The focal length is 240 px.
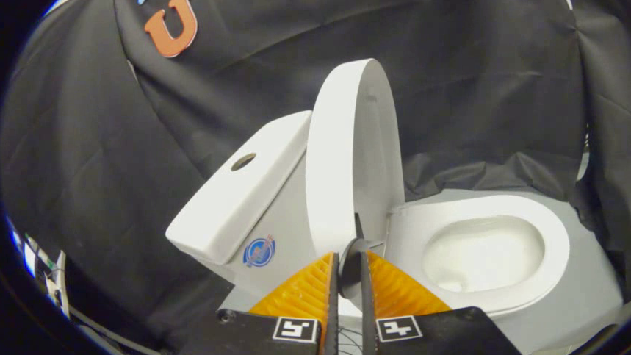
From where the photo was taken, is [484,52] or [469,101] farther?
[469,101]

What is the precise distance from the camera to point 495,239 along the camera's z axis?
0.443 metres

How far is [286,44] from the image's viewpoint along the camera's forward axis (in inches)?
29.44

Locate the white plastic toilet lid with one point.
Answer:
[353,150]

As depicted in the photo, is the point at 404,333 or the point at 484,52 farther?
the point at 484,52

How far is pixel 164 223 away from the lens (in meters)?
1.021

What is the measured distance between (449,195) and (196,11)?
1581mm

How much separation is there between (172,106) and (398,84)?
1.054 meters

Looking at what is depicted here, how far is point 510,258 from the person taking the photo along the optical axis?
0.396m

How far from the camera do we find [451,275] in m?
0.536

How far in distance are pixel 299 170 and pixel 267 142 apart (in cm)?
9.1

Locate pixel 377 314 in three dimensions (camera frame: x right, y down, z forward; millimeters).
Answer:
(22, 64, 78)

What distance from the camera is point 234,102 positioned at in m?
0.943

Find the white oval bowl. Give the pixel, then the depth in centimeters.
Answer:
[488, 253], 46.0 centimeters

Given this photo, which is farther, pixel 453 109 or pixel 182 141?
pixel 182 141

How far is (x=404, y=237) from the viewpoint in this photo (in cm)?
47.8

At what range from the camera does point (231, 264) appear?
9.75 inches

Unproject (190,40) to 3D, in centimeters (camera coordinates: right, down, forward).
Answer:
(-57.1, -63.9, 73.6)

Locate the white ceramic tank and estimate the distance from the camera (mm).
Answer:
(242,198), 287 mm

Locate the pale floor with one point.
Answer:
(579, 304)
